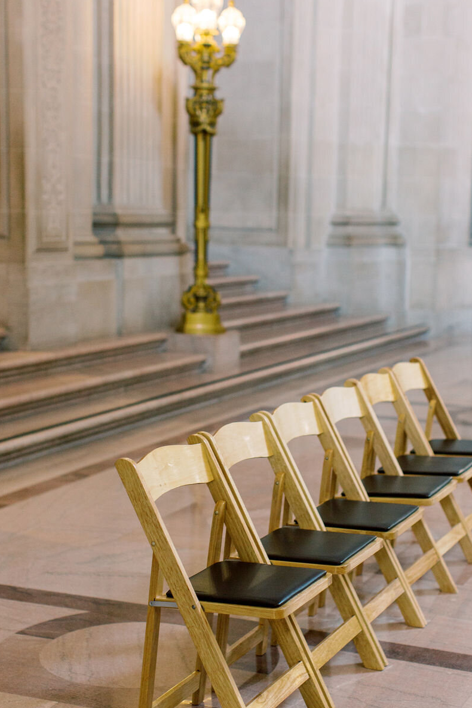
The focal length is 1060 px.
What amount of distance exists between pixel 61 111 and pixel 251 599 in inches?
238

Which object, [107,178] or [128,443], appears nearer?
[128,443]

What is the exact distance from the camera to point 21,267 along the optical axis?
7.90 m

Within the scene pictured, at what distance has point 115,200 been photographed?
927 cm

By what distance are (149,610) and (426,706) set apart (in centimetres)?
93

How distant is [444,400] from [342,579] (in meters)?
5.74

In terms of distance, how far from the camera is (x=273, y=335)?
11.0 metres

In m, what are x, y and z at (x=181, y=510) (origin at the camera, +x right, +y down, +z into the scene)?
(-0.28, 0.79, 5.36)

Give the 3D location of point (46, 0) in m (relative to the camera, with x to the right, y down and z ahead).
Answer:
(-1.41, -2.63, 7.93)

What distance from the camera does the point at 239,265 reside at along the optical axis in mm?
13093

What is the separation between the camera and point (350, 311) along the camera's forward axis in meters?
13.7

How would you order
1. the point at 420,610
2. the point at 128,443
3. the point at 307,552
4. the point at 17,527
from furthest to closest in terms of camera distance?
the point at 128,443, the point at 17,527, the point at 420,610, the point at 307,552

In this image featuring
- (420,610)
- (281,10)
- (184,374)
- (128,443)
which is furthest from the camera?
(281,10)

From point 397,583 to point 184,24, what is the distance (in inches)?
244

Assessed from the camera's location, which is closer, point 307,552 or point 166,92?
point 307,552

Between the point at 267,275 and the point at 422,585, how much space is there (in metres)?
8.86

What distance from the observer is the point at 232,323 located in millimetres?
10847

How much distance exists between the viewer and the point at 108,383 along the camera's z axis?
7.74m

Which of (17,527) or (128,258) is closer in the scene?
(17,527)

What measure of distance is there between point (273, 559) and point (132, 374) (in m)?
4.94

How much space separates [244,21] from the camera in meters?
8.99

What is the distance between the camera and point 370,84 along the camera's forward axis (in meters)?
13.9

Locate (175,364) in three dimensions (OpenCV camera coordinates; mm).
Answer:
(-495, 86, 8661)
